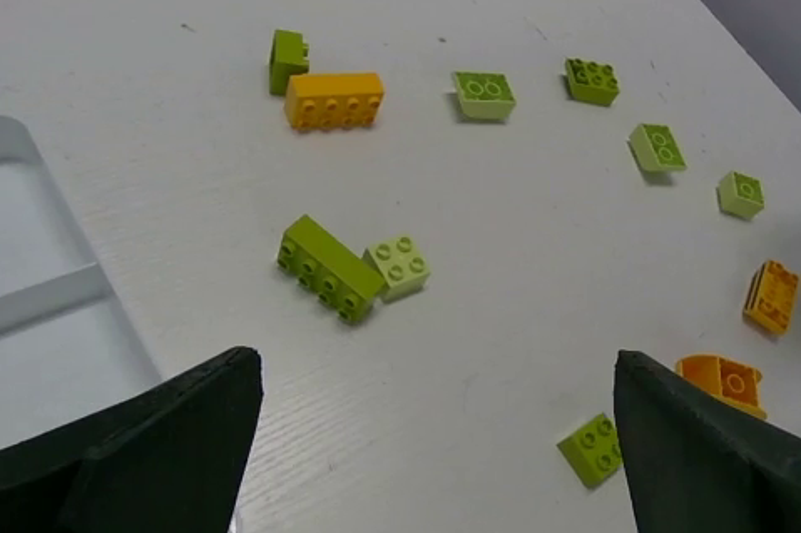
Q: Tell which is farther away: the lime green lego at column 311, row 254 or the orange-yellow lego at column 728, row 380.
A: The orange-yellow lego
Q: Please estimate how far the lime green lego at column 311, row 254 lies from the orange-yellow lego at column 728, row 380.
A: Approximately 28.3 centimetres
